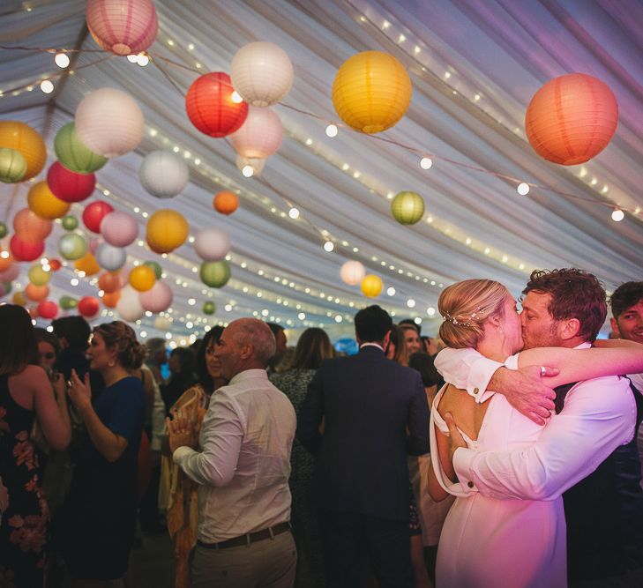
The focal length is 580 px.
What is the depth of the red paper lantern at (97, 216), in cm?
534.8
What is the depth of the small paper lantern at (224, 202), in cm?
499.2
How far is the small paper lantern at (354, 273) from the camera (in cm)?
644.1
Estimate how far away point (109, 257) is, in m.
6.09
